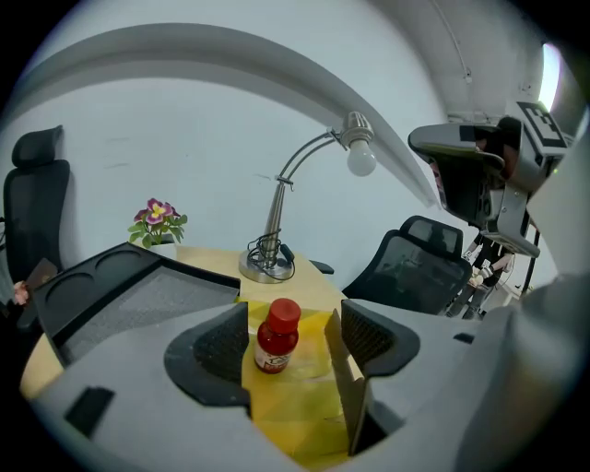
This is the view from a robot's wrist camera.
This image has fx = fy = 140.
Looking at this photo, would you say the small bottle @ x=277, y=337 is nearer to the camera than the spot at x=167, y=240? yes
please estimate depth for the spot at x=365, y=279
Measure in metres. 0.735 m
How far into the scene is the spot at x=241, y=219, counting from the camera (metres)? 0.597 m
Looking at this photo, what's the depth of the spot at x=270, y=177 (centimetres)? 59.0 cm
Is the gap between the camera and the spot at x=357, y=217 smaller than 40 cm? no
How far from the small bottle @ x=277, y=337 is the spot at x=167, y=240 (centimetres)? 32.0 cm
